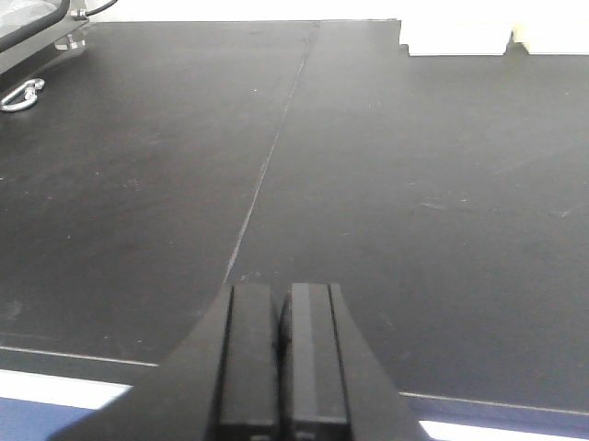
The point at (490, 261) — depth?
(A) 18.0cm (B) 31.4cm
(B)
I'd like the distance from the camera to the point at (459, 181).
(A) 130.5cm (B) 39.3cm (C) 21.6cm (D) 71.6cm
(B)
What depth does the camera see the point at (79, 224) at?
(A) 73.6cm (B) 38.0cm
(B)
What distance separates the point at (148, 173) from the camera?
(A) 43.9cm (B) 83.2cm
(A)
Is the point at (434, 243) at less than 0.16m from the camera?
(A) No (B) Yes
(A)
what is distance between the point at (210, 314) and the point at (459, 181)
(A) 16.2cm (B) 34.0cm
(B)
